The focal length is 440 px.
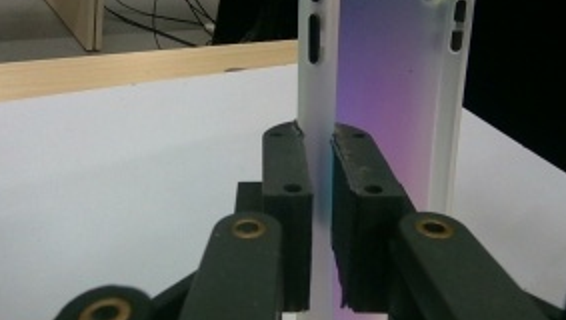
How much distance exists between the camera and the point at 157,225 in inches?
11.69

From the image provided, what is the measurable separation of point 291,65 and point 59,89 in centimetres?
29.4

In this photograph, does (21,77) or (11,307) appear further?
(21,77)

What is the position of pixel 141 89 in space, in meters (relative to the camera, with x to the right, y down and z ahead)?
(-0.137, -0.069, 0.413)

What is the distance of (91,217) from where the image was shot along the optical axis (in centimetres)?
28.6

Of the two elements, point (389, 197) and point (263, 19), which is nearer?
point (389, 197)

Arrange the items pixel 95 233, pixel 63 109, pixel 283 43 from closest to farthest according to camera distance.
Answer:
pixel 95 233
pixel 63 109
pixel 283 43

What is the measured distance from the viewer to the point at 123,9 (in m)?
1.874

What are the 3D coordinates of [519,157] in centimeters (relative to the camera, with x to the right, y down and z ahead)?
(28.6, -0.4, 52.9)

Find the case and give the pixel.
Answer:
[389, 81]

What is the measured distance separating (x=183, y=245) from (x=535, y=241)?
0.321 metres

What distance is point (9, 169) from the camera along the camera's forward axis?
0.294 m

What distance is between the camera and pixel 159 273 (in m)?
0.269

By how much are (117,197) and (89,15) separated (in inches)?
59.05

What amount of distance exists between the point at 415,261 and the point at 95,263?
0.789ft

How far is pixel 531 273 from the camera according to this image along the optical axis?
1.212ft

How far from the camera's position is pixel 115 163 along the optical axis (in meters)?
0.328

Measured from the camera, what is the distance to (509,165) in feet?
1.660
